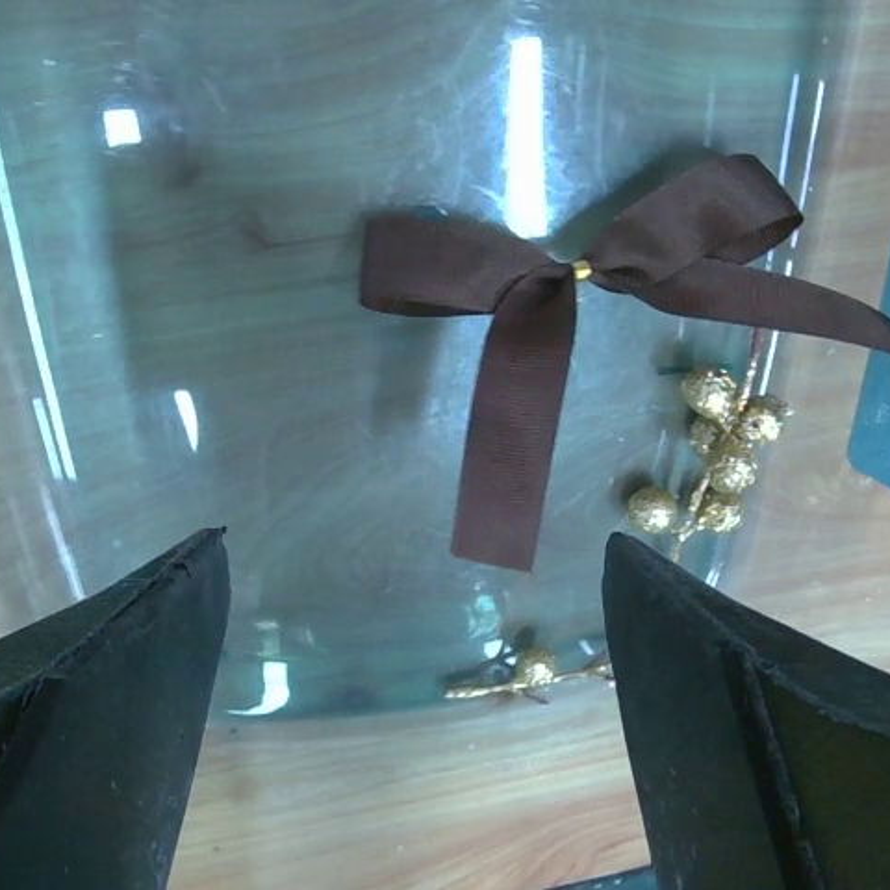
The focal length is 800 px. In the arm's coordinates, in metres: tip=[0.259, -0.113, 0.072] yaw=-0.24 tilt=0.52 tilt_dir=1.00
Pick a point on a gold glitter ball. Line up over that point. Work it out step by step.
Gold glitter ball: pixel (653, 508)
Spot straight below the gripper: (369, 422)
Offset right in the image ≈ 0.078 m
Offset up in the image ≈ -0.026 m
Image right, in the arm's axes = (cos(yaw), sin(yaw)) = (cos(-0.24), sin(-0.24)) = (0.971, -0.238)
Image up, in the arm's axes = (-sin(yaw), cos(yaw)) = (0.238, 0.971)
Move = offset right × image right + offset up × image up = 0.078 × (0.971, -0.238) + (-0.026) × (0.238, 0.971) = (0.070, -0.044) m
Target = tip + move = (0.259, -0.113) + (0.070, -0.044) = (0.329, -0.157) m
Length of the move = √(0.070² + (-0.044)²) = 0.083 m
Lined up before the move (within 0.02 m)? 0.083 ≥ 0.02, so no
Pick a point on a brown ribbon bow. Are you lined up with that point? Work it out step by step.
Brown ribbon bow: pixel (447, 267)
Spot straight below the gripper: (369, 422)
Offset right in the image ≈ 0.016 m
Offset up in the image ≈ 0.043 m
Image right, in the arm's axes = (cos(yaw), sin(yaw)) = (cos(-0.24), sin(-0.24)) = (0.971, -0.238)
Image up, in the arm's axes = (-sin(yaw), cos(yaw)) = (0.238, 0.971)
Move = offset right × image right + offset up × image up = 0.016 × (0.971, -0.238) + 0.043 × (0.238, 0.971) = (0.026, 0.038) m
Target = tip + move = (0.259, -0.113) + (0.026, 0.038) = (0.285, -0.075) m
Length of the move = √(0.026² + 0.038²) = 0.046 m
Lined up (within 0.02 m)? 0.046 ≥ 0.02, so no
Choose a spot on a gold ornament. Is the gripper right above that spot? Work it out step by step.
Gold ornament: pixel (757, 427)
Spot straight below the gripper: (369, 422)
Offset right in the image ≈ 0.097 m
Offset up in the image ≈ 0.002 m
Image right, in the arm's axes = (cos(yaw), sin(yaw)) = (cos(-0.24), sin(-0.24)) = (0.971, -0.238)
Image up, in the arm's axes = (-sin(yaw), cos(yaw)) = (0.238, 0.971)
Move = offset right × image right + offset up × image up = 0.097 × (0.971, -0.238) + 0.002 × (0.238, 0.971) = (0.095, -0.021) m
Target = tip + move = (0.259, -0.113) + (0.095, -0.021) = (0.354, -0.134) m
Length of the move = √(0.095² + (-0.021)²) = 0.097 m
Lined up (within 0.02 m)? 0.097 ≥ 0.02, so no
